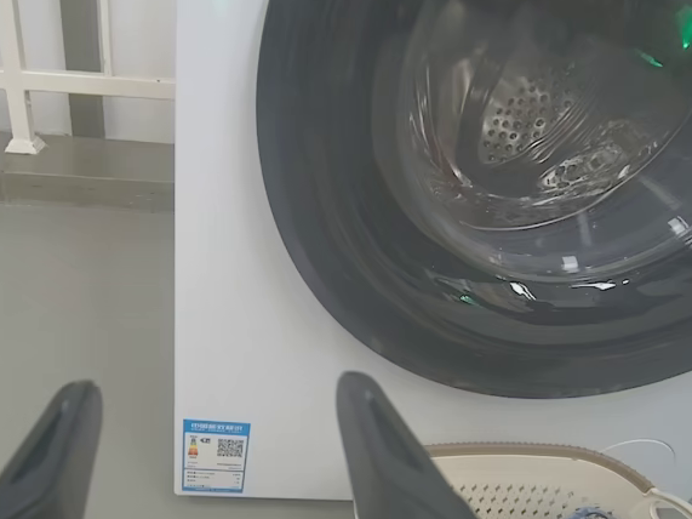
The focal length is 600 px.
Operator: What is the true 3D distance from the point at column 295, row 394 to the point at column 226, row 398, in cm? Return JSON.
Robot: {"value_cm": 6.2}
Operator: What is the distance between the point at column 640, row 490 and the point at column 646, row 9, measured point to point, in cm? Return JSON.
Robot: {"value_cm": 40.9}
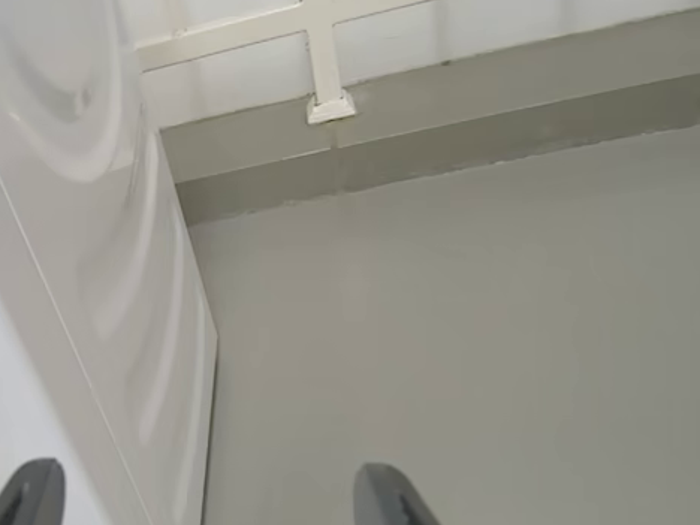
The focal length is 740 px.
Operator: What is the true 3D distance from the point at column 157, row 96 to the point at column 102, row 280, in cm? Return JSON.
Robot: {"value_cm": 76.7}
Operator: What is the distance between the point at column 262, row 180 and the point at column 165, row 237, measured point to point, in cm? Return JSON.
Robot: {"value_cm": 42.3}
